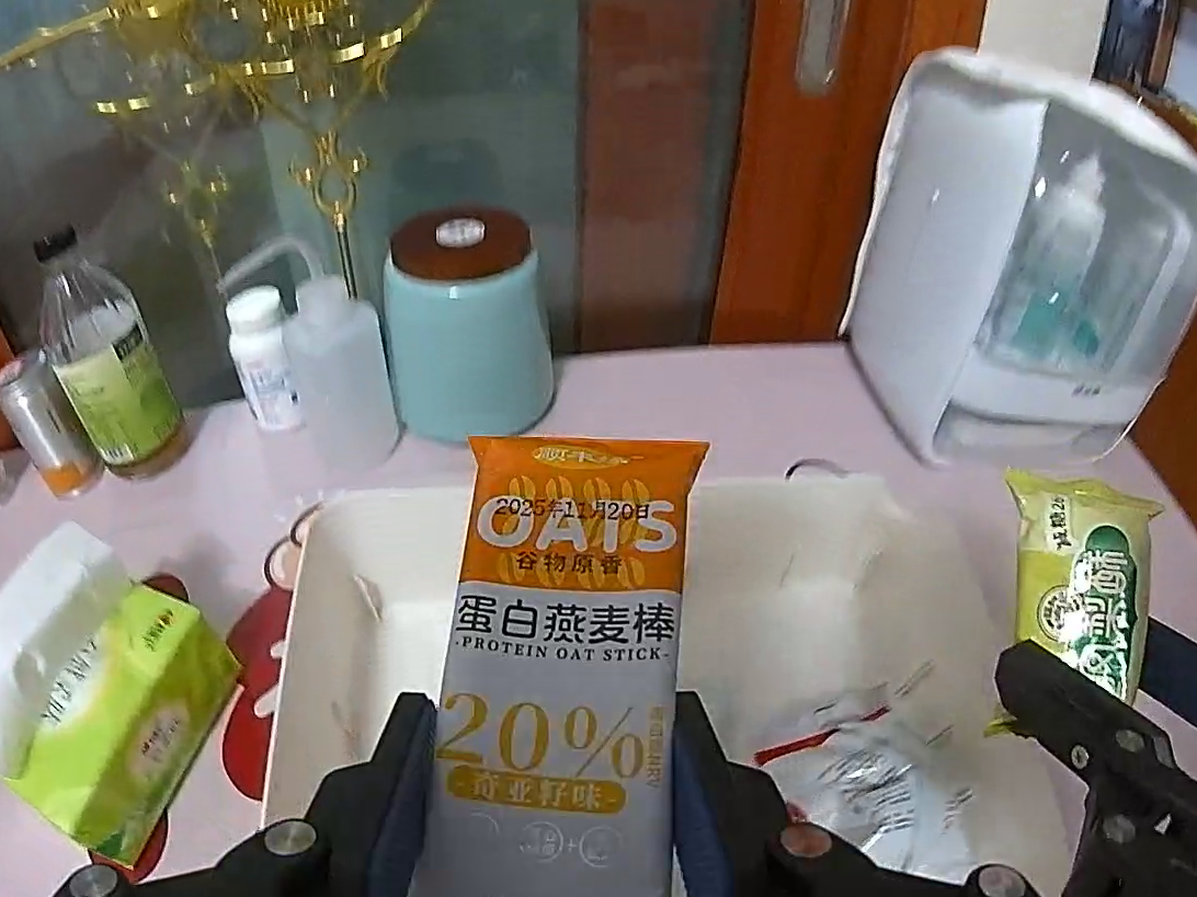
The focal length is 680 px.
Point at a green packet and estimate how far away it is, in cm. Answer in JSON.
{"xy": [1084, 595], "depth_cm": 12.6}
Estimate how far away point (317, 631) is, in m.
0.290
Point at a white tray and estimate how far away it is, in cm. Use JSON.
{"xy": [344, 567], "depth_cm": 33.1}
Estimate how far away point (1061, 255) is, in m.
0.320
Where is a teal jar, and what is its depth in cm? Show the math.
Position in the image: (465, 337)
Edges: (388, 334), (545, 312)
Span in pixels = sqrt((545 - 388)^2 + (334 - 312)^2) = 159 px
Real span ≈ 10.0 cm
Depth = focal length * real span / span in pixels = 680 * 10.0 / 159 = 42.8 cm
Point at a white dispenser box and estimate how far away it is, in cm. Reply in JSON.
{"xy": [1035, 283], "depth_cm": 33.4}
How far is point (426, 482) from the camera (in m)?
0.446
